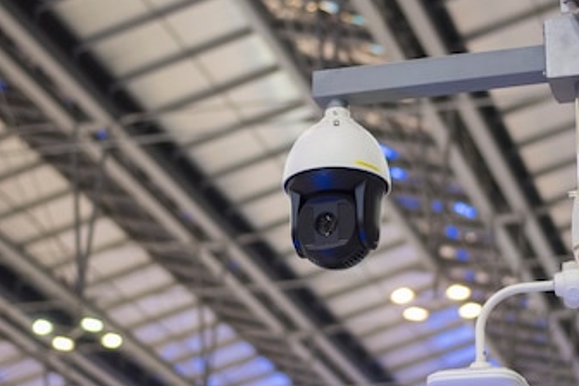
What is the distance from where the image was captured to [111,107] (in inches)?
1041

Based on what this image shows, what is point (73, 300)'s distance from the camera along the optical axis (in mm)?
30741

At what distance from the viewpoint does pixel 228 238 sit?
3124 centimetres

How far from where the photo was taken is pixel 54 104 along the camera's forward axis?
2608 centimetres

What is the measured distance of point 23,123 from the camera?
28286 millimetres

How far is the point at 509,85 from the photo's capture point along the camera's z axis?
4720 millimetres

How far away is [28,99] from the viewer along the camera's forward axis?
90.5ft

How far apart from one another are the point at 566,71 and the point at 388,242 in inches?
1129

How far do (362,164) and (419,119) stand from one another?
22495 mm

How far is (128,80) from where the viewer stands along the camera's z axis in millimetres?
26689

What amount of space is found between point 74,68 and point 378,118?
5693 mm

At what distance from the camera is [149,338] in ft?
123

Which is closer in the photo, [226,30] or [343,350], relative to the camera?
[226,30]

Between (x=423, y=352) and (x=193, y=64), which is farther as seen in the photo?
(x=423, y=352)

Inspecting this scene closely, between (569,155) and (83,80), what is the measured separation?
9850mm

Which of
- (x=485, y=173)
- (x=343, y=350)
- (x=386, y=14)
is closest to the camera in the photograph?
(x=386, y=14)

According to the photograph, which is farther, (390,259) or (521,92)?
(390,259)

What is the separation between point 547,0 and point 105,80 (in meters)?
7.27

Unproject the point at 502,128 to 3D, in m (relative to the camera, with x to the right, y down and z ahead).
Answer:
(3.84, -1.17, 29.13)

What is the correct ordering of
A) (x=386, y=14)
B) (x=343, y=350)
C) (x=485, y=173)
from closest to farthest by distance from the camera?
(x=386, y=14) → (x=485, y=173) → (x=343, y=350)

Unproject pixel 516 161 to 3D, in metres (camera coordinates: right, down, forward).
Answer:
(4.23, -0.60, 30.16)

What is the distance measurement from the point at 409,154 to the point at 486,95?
67.6 inches

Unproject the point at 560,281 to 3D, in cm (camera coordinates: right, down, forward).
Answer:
(74, 24, 441)
